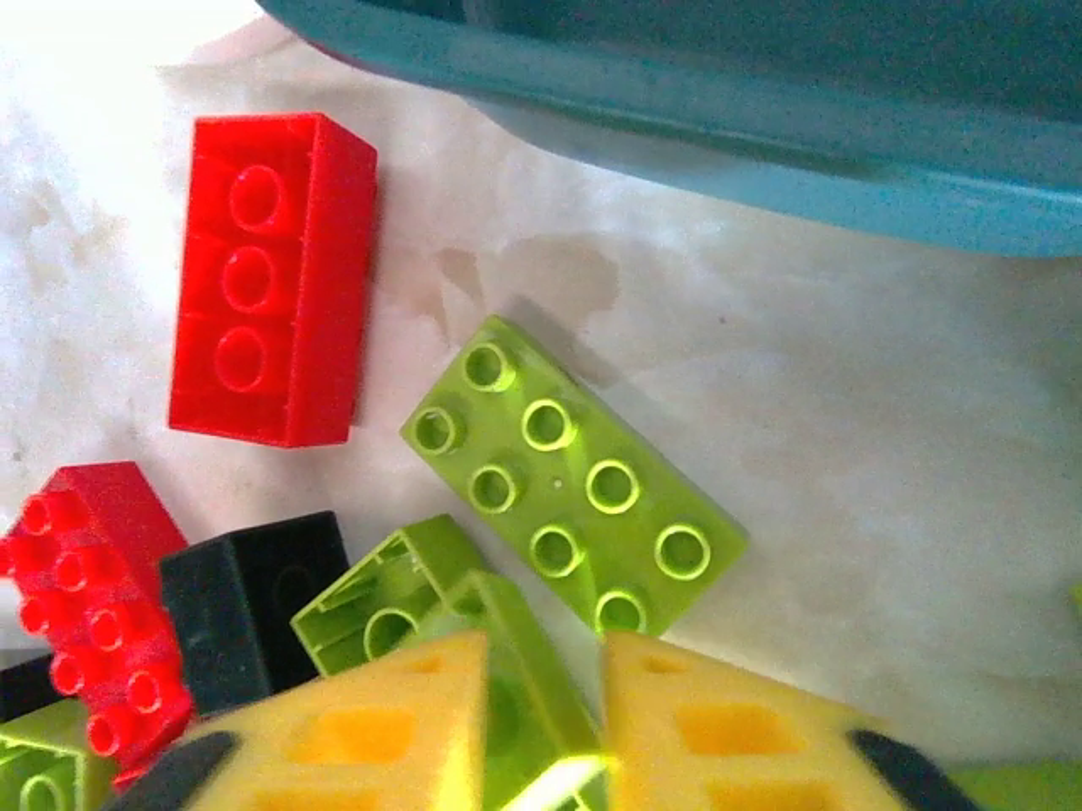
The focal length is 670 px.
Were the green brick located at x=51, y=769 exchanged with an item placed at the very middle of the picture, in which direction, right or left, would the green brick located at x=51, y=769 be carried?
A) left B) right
B) right
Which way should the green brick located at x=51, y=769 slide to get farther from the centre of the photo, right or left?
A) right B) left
B) left
